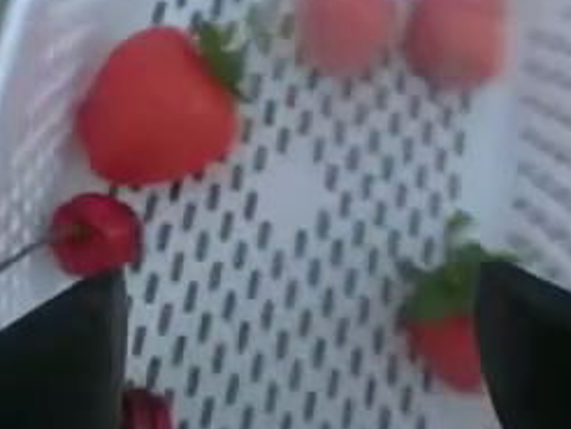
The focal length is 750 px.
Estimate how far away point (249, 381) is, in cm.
20.4
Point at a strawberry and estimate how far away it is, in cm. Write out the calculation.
Position in the image: (154, 110)
Edges: (88, 159), (209, 74)
Size in pixels = √((209 - 88)² + (159 - 74)²) = 148 px
Physical size ≈ 3.8 cm
Depth = focal length × physical size / size in pixels = 750 × 3.8 / 148 = 19.3 cm
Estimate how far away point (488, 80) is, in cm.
22.2
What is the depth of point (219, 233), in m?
0.212
